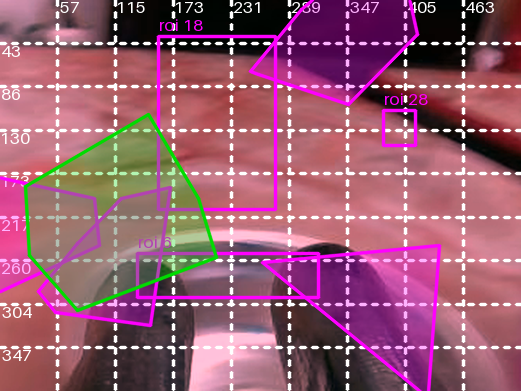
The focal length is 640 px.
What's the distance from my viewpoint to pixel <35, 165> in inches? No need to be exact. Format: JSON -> {"answer_in": 17}
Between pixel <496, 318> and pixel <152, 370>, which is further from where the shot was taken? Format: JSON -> {"answer": "pixel <496, 318>"}
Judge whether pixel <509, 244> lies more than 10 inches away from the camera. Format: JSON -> {"answer": true}
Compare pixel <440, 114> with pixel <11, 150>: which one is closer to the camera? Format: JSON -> {"answer": "pixel <11, 150>"}
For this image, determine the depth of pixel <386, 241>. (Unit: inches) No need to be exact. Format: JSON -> {"answer_in": 16}
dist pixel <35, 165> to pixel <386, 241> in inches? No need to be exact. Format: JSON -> {"answer_in": 9}
